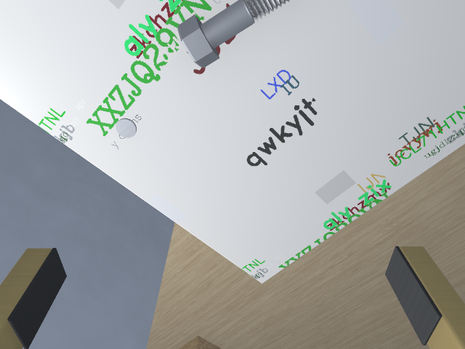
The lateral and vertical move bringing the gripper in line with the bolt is 0.4 cm to the left and 3.9 cm up.
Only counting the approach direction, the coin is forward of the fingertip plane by 20.9 cm.
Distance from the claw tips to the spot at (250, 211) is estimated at 25.6 cm.
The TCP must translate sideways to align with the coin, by 9.4 cm to the left.
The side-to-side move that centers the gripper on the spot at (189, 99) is 3.4 cm to the left.
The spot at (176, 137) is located 22.4 cm from the end effector's fingertips.
